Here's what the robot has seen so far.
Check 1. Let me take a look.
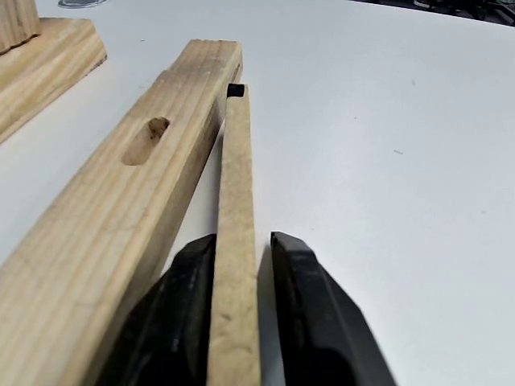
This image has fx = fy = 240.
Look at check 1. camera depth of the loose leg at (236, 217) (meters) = 0.085
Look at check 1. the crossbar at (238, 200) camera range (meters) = 0.089
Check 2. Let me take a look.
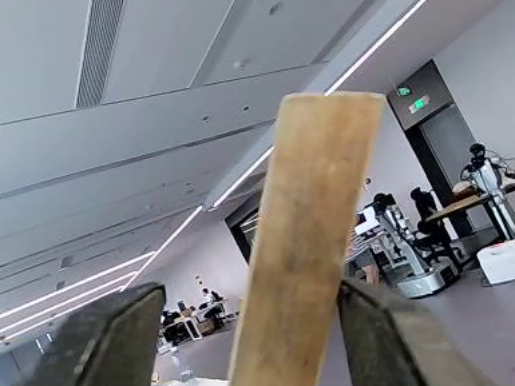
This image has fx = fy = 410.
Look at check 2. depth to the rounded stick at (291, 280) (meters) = 0.092
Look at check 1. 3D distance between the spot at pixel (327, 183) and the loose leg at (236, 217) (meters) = 0.059
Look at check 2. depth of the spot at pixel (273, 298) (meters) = 0.092
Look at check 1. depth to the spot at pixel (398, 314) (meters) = 0.089
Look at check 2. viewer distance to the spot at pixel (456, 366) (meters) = 0.059
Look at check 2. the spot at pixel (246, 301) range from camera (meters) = 0.095
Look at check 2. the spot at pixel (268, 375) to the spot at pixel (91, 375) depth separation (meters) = 0.032
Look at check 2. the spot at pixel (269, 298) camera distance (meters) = 0.093
